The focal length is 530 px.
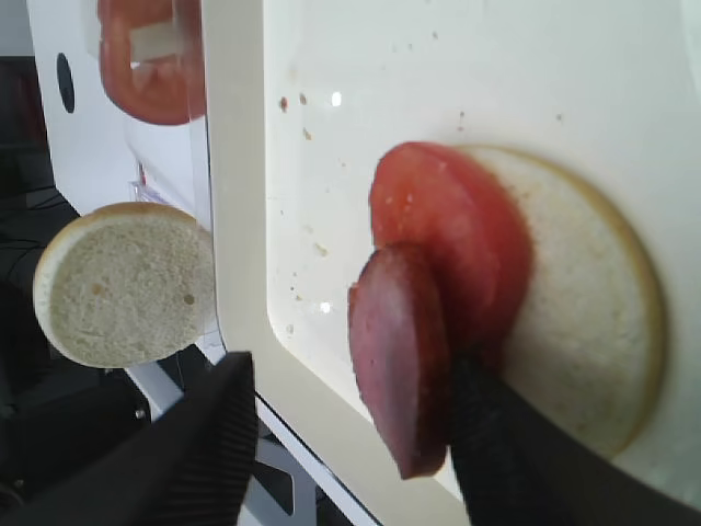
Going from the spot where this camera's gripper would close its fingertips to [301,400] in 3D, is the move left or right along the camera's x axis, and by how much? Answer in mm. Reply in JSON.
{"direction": "left", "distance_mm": 23}

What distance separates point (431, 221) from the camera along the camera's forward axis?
5.47 inches

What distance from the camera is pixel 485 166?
0.442 ft

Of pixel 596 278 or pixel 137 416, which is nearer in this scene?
pixel 596 278

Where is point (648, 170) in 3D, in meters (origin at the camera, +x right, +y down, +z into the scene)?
(0.064, -0.017, 0.117)

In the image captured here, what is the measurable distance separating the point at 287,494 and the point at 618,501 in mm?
406

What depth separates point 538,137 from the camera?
136 millimetres

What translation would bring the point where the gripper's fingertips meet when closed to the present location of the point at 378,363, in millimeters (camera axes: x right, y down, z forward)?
(7, -3, 19)

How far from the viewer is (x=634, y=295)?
116 millimetres

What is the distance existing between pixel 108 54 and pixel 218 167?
0.214 ft

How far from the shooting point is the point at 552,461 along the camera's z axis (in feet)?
0.250

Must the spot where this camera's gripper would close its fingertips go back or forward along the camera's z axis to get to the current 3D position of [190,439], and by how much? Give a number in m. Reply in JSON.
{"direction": "back", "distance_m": 0.037}

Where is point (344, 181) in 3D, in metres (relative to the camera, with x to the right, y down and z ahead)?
(-0.003, -0.025, 0.205)

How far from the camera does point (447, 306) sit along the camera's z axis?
5.46 inches

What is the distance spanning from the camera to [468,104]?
151 millimetres

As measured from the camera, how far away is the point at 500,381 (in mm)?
102

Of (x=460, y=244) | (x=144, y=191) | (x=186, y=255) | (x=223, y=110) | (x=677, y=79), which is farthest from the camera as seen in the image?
(x=144, y=191)

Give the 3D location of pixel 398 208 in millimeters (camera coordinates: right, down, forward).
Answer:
(13, -11, 150)

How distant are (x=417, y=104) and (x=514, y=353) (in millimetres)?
80

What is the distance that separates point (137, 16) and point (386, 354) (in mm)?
189

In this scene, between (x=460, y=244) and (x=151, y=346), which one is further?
(x=151, y=346)

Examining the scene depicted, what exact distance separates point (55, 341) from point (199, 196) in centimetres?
10.3

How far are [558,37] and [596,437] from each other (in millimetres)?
95

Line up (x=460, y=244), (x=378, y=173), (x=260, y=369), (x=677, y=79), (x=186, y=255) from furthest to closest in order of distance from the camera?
1. (x=186, y=255)
2. (x=260, y=369)
3. (x=378, y=173)
4. (x=460, y=244)
5. (x=677, y=79)

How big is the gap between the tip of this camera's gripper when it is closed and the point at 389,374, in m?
0.014

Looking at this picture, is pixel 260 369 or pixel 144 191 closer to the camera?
pixel 260 369

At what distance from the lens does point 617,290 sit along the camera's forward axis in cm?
11.8
